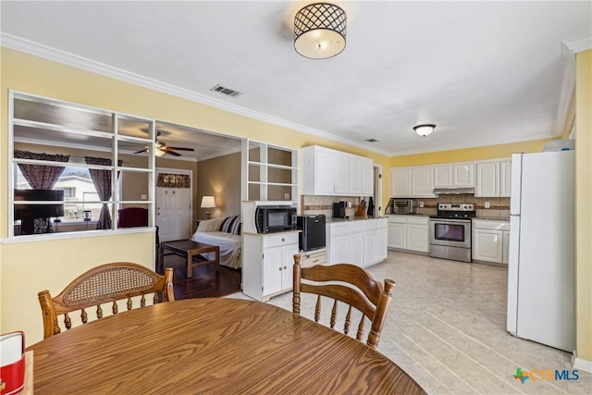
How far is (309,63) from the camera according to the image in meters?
2.34

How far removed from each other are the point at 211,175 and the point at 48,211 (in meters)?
3.91

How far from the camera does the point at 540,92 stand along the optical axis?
2.91 m

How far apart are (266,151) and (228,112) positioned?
753 mm

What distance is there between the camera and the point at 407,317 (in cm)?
285

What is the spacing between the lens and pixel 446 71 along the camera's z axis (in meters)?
2.48

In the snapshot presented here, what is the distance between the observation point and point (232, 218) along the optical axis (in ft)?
18.7

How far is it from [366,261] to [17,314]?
175 inches

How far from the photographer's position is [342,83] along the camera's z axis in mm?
2742

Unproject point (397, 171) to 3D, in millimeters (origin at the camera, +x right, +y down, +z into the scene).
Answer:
(2518, -644, 6672)

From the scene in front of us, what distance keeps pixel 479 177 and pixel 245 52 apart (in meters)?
5.31

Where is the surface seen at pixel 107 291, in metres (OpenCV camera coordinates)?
(-0.91, 0.46, 1.30)

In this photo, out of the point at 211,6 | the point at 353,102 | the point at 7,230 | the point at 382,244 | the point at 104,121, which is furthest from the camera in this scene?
the point at 382,244

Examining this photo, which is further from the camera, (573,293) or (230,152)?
(230,152)

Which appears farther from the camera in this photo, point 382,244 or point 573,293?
point 382,244

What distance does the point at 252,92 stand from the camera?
2.96 metres

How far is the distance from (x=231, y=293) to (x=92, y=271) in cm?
243

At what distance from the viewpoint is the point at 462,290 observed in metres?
3.73

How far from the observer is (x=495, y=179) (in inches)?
207

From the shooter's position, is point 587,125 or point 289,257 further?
point 289,257

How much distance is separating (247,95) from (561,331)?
12.2 feet

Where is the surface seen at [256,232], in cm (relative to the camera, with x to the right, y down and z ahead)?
(-50, 44, 338)

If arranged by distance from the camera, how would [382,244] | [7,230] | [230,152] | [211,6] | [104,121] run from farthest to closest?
[230,152] → [382,244] → [104,121] → [7,230] → [211,6]
